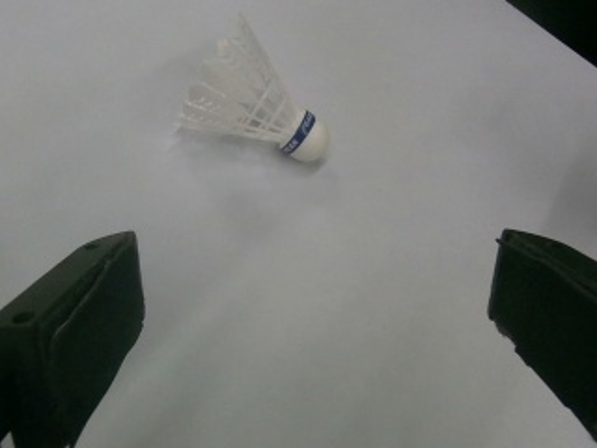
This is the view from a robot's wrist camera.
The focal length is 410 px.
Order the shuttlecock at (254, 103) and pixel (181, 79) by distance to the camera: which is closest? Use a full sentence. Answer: Between the shuttlecock at (254, 103) and pixel (181, 79), the one closer to the camera is the shuttlecock at (254, 103).
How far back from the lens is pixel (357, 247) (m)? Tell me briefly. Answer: Pixel (357, 247) appears at a camera distance of 0.224 m.
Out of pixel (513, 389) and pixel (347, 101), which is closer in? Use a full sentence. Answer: Of pixel (513, 389) and pixel (347, 101), the camera is closer to pixel (513, 389).
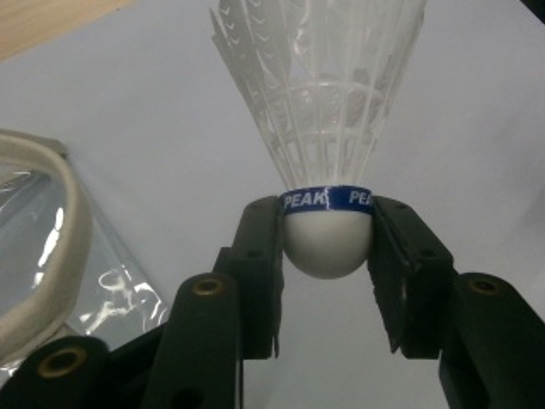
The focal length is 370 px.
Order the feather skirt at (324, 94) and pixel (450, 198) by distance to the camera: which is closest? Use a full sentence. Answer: Between the feather skirt at (324, 94) and pixel (450, 198), the one closer to the camera is the feather skirt at (324, 94).
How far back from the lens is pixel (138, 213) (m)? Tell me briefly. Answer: Pixel (138, 213) appears at a camera distance of 0.287 m.
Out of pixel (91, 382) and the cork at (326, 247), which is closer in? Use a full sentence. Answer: Of pixel (91, 382) and the cork at (326, 247), the camera is closer to pixel (91, 382).
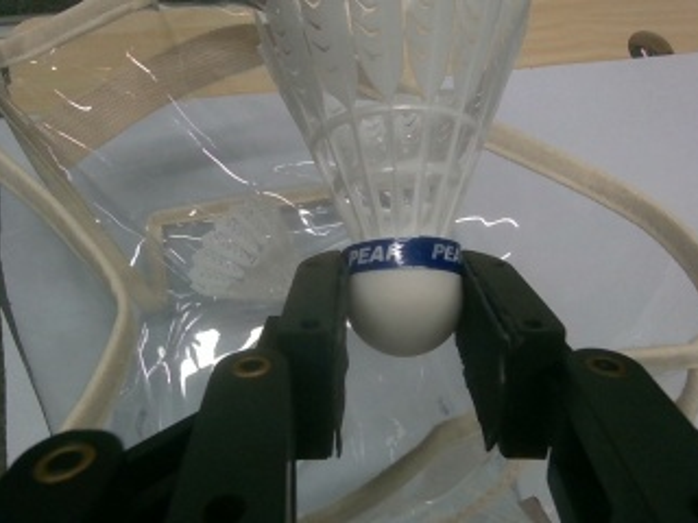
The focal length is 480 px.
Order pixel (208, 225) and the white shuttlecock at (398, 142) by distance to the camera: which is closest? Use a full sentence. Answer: Between pixel (208, 225) and the white shuttlecock at (398, 142), the one closer to the camera is the white shuttlecock at (398, 142).
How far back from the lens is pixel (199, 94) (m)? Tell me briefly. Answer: Pixel (199, 94) appears at a camera distance of 0.339 m.
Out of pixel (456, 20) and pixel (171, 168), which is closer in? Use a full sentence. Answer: Of pixel (456, 20) and pixel (171, 168), the camera is closer to pixel (456, 20).
